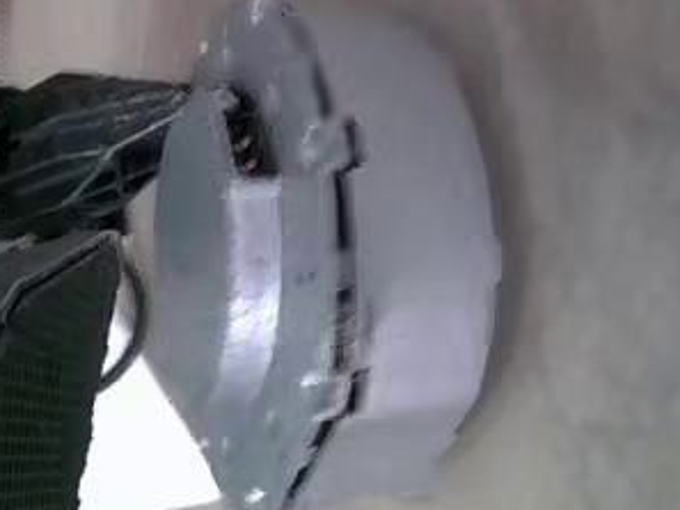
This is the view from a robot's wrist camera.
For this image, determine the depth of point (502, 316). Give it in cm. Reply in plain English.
14.6 cm, roughly.
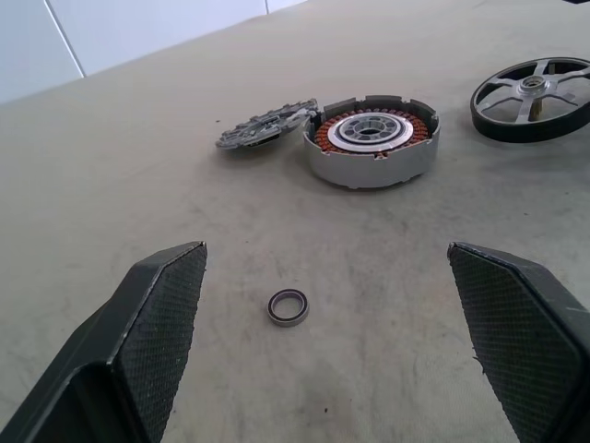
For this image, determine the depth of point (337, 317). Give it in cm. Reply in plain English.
16.1 cm, roughly.
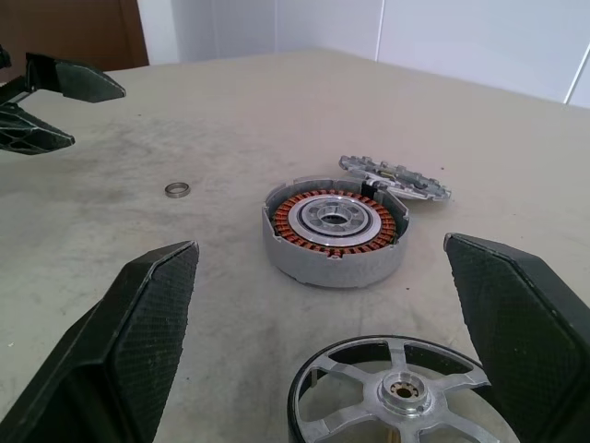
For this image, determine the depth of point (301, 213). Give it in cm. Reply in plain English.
23.3 cm, roughly.
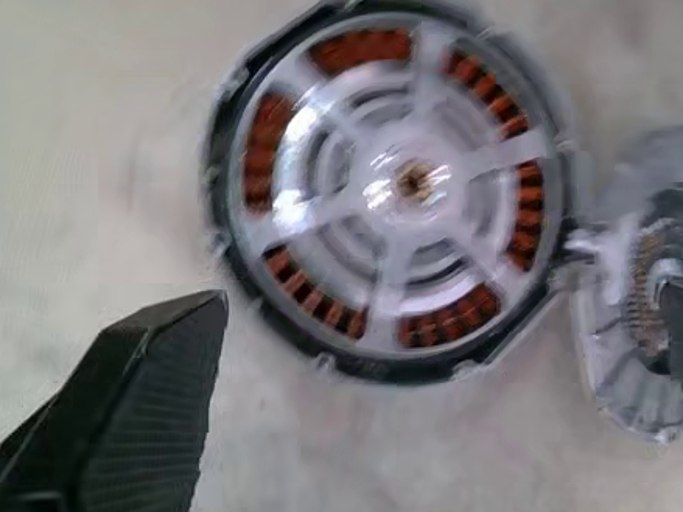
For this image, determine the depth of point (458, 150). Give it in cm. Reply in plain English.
15.7 cm, roughly.
